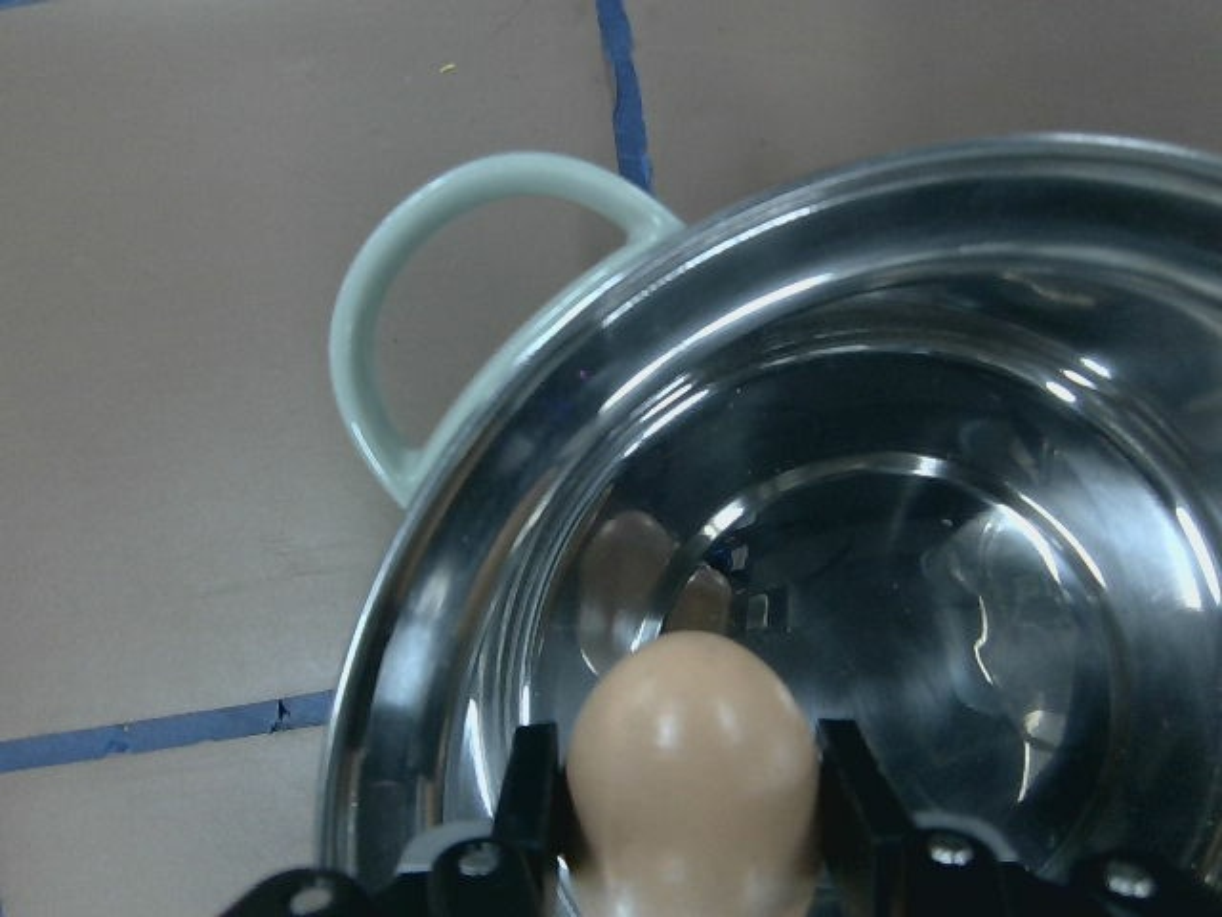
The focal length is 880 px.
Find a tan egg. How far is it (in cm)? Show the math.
Position in the image: (694, 755)
Endpoints: (568, 774), (816, 774)
Span in pixels = 816 − 568 = 248 px
True span ≈ 3.9 cm
Depth = focal length × true span ÷ span in pixels = 880 × 3.9 ÷ 248 = 13.8 cm
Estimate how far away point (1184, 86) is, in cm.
27.0
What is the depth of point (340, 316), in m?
0.164
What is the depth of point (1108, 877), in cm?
10.5
